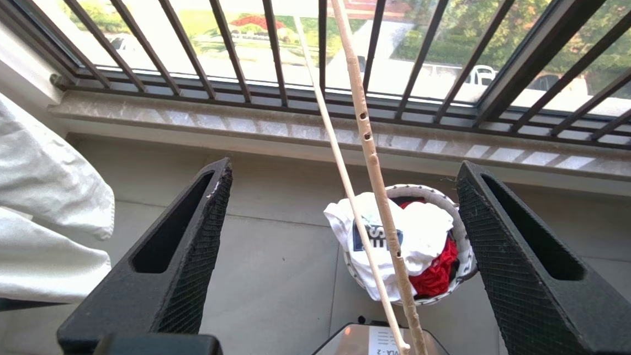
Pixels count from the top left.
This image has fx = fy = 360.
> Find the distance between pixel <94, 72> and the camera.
1197 millimetres.
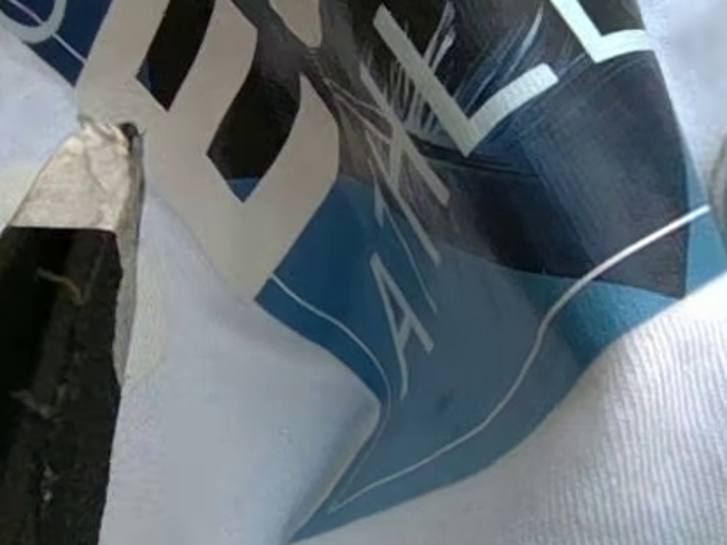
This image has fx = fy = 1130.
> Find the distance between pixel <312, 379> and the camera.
145 millimetres.
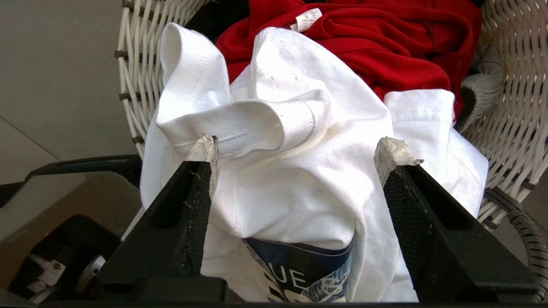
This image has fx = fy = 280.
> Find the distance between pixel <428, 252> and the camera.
76 millimetres.
